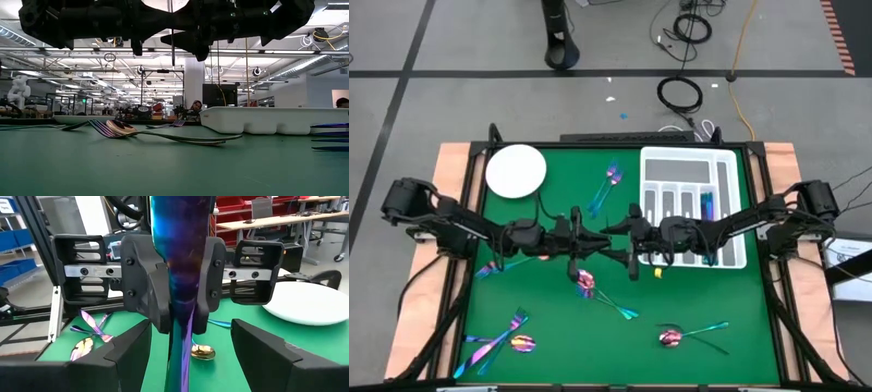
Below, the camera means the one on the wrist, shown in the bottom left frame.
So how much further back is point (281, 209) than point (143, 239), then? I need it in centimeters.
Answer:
328.7 centimeters
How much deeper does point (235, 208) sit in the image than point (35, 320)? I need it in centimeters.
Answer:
273.4 centimeters
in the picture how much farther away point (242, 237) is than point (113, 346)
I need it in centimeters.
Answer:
276.3 centimeters
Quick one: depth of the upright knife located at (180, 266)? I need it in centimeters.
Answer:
6.2 centimeters
